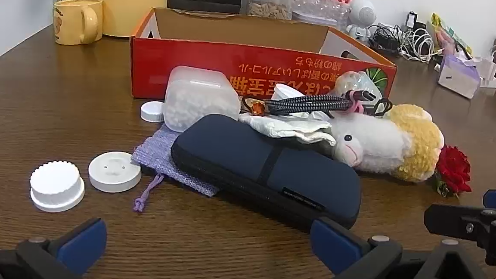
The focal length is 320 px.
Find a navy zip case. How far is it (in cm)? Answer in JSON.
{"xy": [268, 172], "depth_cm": 21.2}
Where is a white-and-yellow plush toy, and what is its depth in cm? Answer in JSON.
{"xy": [384, 142], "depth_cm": 25.0}
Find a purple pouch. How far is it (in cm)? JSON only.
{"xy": [160, 155], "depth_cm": 24.4}
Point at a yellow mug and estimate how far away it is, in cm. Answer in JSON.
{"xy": [78, 21], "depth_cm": 51.2}
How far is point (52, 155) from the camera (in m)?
0.26
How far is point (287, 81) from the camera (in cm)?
36.3
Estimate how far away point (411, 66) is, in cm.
70.0
